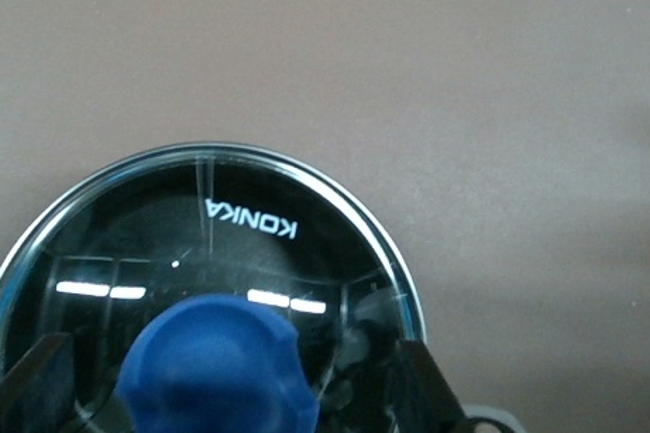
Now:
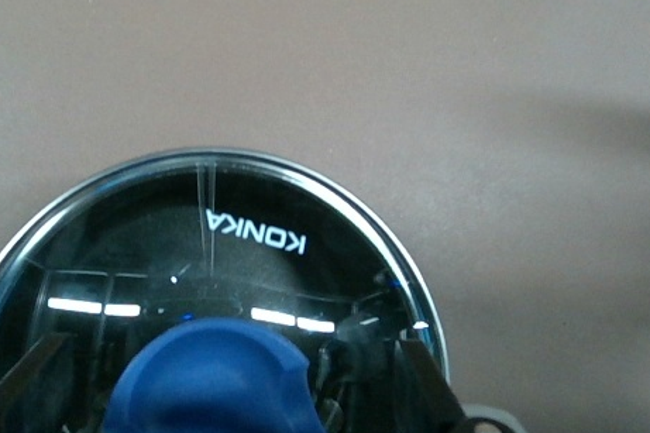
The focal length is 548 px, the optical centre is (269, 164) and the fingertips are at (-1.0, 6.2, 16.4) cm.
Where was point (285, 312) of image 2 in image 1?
[279, 294]
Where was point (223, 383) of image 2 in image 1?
[222, 352]
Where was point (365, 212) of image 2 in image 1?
[351, 201]
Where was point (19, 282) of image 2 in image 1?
[34, 267]
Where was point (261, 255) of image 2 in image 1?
[257, 242]
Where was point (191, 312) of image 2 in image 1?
[192, 292]
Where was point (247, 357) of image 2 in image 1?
[243, 329]
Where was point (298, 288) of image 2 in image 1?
[291, 272]
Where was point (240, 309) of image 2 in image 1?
[238, 291]
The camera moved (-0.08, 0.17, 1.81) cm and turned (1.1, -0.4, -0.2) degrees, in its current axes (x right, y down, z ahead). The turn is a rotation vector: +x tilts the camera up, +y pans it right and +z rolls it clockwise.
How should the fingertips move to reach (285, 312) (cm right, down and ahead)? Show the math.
In image 1: (279, 294)
Lens distortion: small
With the camera's turn undone = (279, 294) rotated by (-1.1, 0.4, 0.2) degrees = (282, 305)
Parallax in y = 305 - 312 = -7 px, too small to triangulate
Depth by eye ≈ 21.2 cm
Right of the camera = (x - centre x) · depth / focal length = (285 - 269) · 21.2 / 548 = 0.6 cm
Down from the camera = (y - centre y) · depth / focal length = (312 - 164) · 21.2 / 548 = 5.7 cm
Offset = (right, down, depth) - fingertips = (0.6, 5.7, 21.2) - (-1.0, 6.2, 16.4) = (1.6, -0.5, 4.8) cm
Between the fingers? no
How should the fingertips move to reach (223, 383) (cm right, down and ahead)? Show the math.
In image 1: (222, 352)
Lens distortion: small
With the camera's turn undone = (222, 352) rotated by (-1.1, 0.4, 0.2) degrees = (225, 364)
Parallax in y = 364 - 383 = -19 px
Pixels from centre = 364 - 164 = 200 px
Depth = (focal length · move down - pixels from centre · move ahead) / parallax = (548 · 0.17 - 200 · 1.81) / (-19) = (93.16 - 362) / (-19) = -268.84 / (-19) = 14.1 cm
Right of the camera = (x - centre x) · depth / focal length = (223 - 269) · 14.1 / 548 = -1.2 cm
Down from the camera = (y - centre y) · depth / focal length = (383 - 164) · 14.1 / 548 = 5.6 cm
Offset = (right, down, depth) - fingertips = (-1.2, 5.6, 14.1) - (-1.0, 6.2, 16.4) = (-0.2, -0.6, -2.3) cm
Between the fingers? yes
